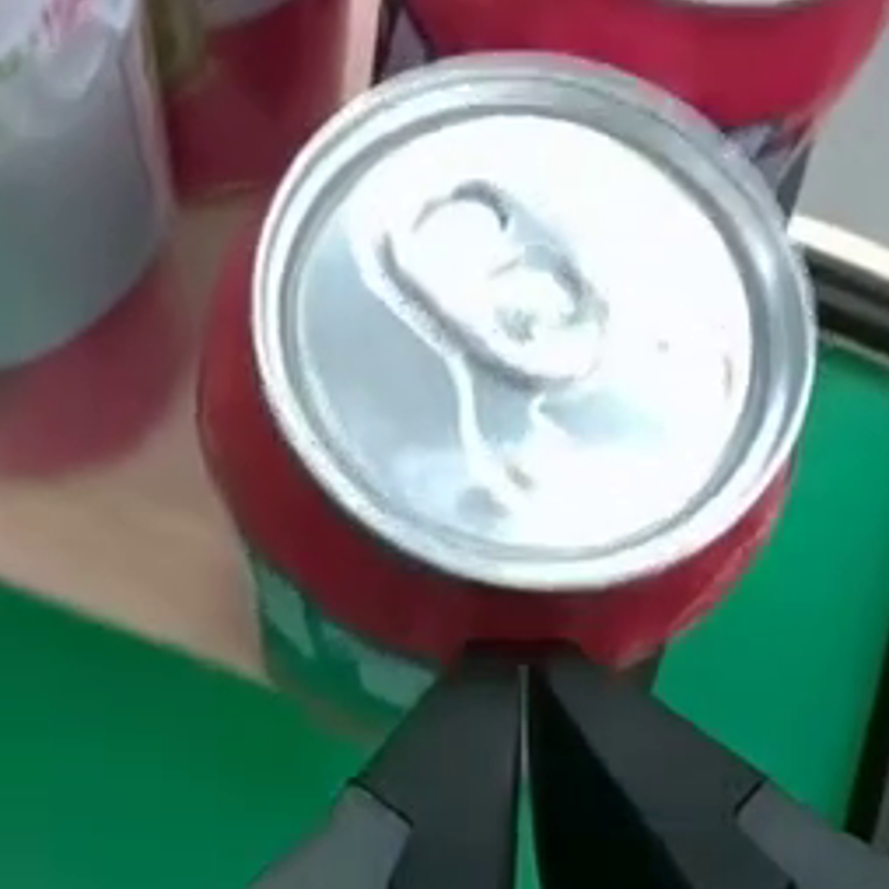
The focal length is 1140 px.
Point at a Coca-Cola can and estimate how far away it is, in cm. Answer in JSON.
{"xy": [505, 355], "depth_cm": 10.7}
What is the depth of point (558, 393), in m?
0.108
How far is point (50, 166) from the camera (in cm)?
13.3
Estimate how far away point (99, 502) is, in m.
0.220
